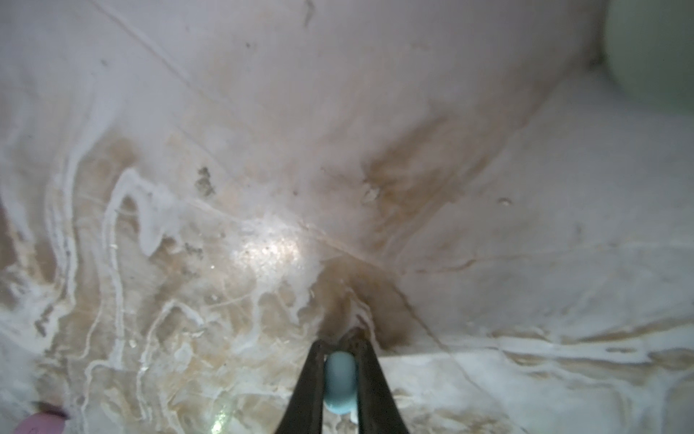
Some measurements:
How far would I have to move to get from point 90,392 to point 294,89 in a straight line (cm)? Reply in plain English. approx 18.4 centimetres
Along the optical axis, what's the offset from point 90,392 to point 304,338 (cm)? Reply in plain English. Close to -3.3 centimetres.
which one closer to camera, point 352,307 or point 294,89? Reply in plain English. Looks like point 294,89.
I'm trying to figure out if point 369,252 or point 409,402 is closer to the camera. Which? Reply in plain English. Point 369,252 sits closer.
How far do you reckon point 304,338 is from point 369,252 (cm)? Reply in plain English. It's about 4.6 centimetres.
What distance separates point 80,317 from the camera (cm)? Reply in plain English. I'd estimate 10.6 centimetres.
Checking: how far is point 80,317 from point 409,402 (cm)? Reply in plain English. Estimated: 14.9 centimetres.
